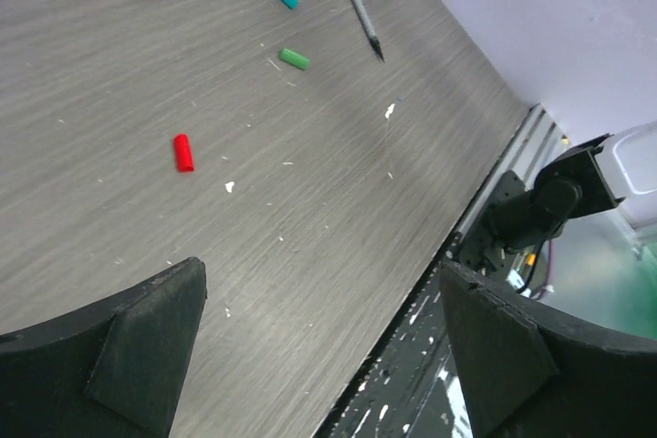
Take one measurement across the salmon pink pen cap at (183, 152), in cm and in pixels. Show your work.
Real size ~ 3.2 cm
Endpoints: (180, 134), (186, 171)
Size in the image = sqrt((186 - 180)**2 + (171 - 134)**2) = 37 px
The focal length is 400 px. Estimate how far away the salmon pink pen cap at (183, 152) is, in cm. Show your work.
Distance = focal length * real size / size in the image = 400 * 3.2 / 37 = 34.6 cm
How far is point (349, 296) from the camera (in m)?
0.36
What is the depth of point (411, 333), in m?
0.38
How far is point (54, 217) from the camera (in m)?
0.27
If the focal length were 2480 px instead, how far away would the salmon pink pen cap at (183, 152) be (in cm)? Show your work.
Distance = focal length * real size / size in the image = 2480 * 3.2 / 37 = 214.5 cm
